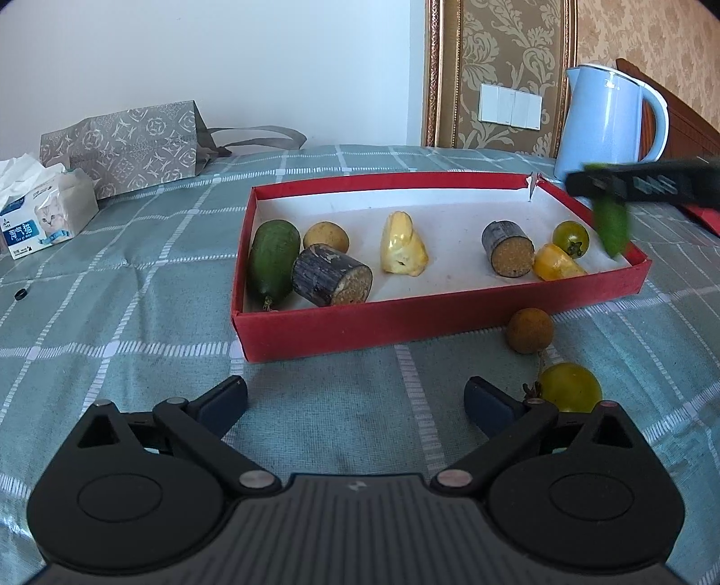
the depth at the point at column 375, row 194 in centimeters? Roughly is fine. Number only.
32
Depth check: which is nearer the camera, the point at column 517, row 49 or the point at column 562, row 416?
point at column 562, row 416
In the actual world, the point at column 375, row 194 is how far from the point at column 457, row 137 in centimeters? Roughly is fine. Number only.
47
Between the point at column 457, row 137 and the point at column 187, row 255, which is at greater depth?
point at column 457, row 137
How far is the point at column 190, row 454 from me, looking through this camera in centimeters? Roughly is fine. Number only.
7
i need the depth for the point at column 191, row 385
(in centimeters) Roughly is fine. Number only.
16
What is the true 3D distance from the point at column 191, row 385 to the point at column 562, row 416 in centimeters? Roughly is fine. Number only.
17
